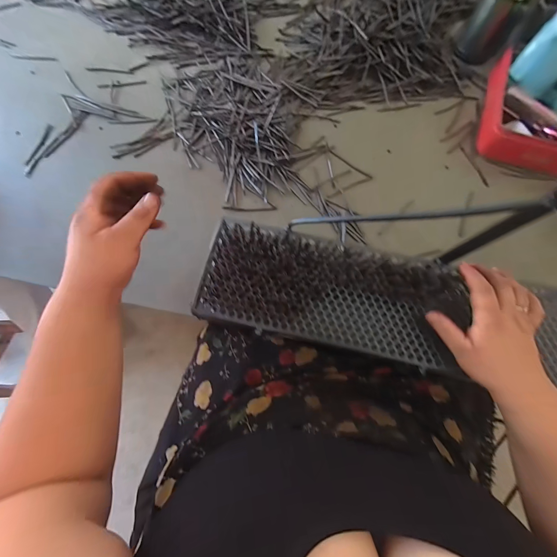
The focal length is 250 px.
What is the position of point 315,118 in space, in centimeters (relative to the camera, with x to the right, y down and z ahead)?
(7.3, -32.0, 49.7)

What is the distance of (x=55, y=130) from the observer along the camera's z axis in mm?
484

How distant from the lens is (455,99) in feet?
1.720

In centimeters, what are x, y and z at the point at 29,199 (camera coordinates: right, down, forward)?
(-44.4, -14.2, 44.3)

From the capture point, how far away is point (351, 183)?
0.464 metres

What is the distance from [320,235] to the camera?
443 mm

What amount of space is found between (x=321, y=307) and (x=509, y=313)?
21.2cm

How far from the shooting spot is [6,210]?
17.24 inches

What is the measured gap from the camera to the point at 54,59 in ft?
1.744

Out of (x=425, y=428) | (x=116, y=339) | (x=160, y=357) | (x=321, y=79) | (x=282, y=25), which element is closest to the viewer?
(x=116, y=339)

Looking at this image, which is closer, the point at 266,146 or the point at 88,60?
the point at 266,146

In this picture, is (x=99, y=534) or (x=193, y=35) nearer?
(x=99, y=534)

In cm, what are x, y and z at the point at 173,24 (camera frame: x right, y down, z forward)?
(-23.6, -57.0, 55.6)

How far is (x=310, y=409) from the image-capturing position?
0.342 m

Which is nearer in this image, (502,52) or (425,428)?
(425,428)

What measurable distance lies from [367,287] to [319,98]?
41.5 cm

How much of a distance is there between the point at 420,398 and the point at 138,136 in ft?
2.348

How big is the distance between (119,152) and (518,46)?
791 mm

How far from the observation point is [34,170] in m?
0.457

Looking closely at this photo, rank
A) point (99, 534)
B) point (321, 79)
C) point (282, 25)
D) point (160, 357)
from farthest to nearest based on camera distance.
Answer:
point (160, 357) > point (282, 25) > point (321, 79) > point (99, 534)

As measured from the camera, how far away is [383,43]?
50.4 cm

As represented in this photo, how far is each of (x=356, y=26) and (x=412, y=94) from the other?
0.178m

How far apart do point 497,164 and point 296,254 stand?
18.42 inches
